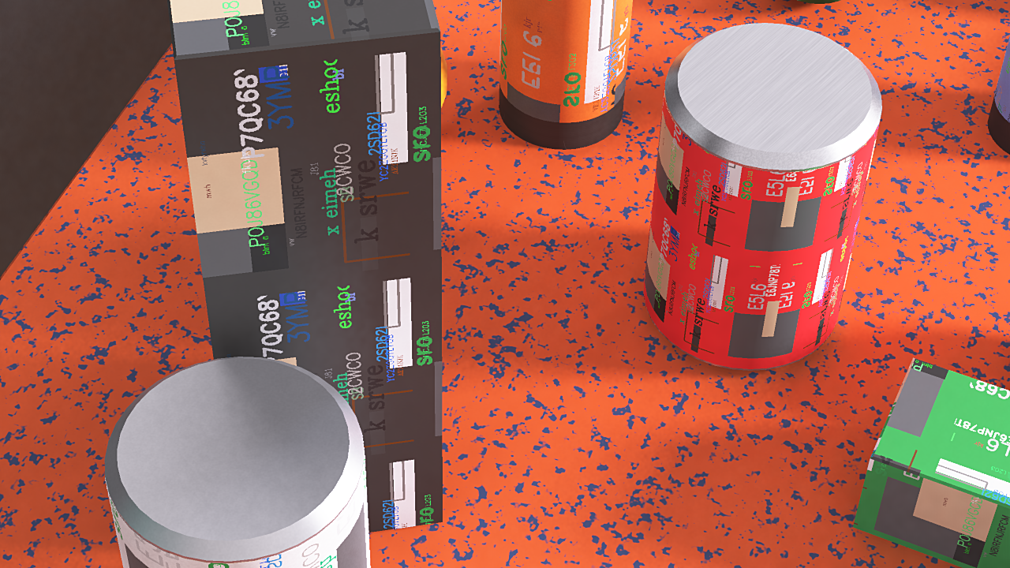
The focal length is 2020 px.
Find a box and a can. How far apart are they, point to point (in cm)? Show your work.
Box: at (326, 211), depth: about 57.2 cm
Can: at (757, 193), depth: about 67.1 cm
Offset across the image: about 13.5 cm
Depth offset = 67.1 - 57.2 = 9.9 cm
Distance = sqrt(offset across the image^2 + depth offset^2) = sqrt(13.5^2 + 9.9^2) = 16.7 cm
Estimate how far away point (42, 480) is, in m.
0.702
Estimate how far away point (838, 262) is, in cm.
71.3
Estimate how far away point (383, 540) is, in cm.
68.8
